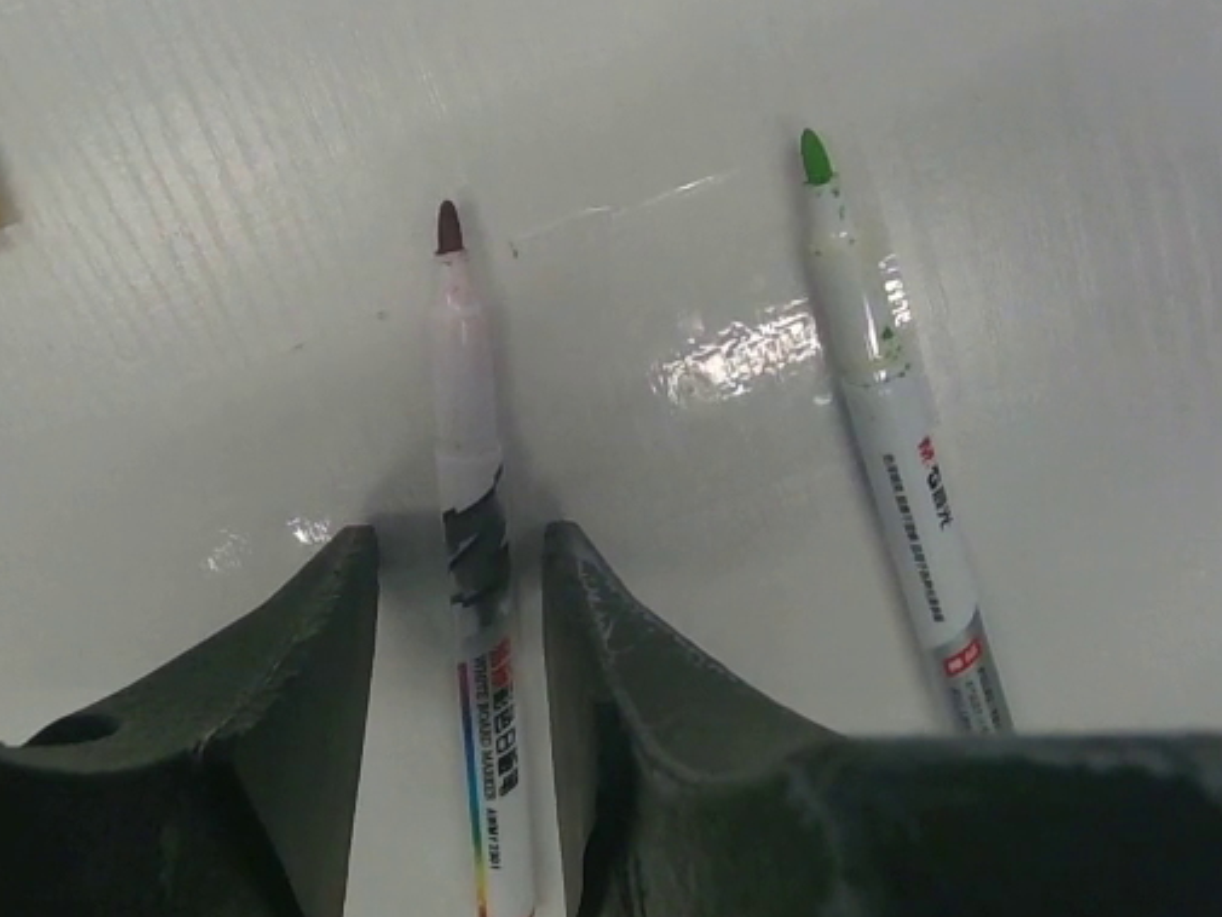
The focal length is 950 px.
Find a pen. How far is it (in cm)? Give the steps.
Location: (882, 388)
Opposite edges: (858, 445), (930, 423)
Apparent span = √((930 − 858)² + (445 − 423)²) = 75 px
Physical span ≈ 1.0 cm
Depth = focal length × physical span / apparent span = 950 × 1.0 / 75 = 12.7 cm
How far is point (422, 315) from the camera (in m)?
0.14
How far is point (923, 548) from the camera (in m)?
0.14
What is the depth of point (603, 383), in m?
0.14
